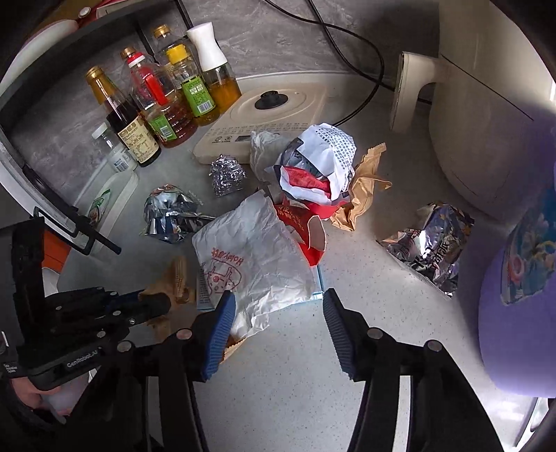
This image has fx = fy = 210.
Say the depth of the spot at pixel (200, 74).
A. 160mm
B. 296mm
B.
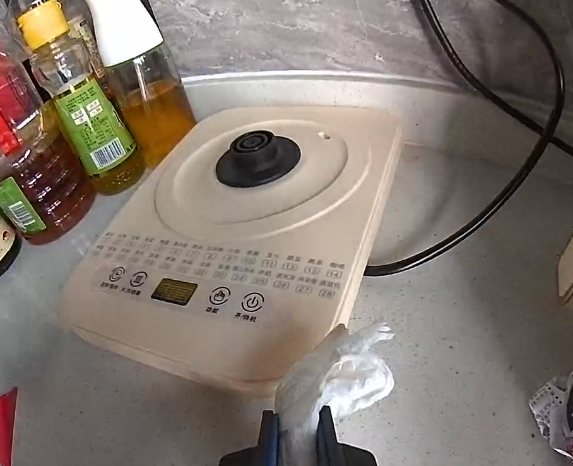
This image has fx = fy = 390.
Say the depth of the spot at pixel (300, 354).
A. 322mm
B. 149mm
B.
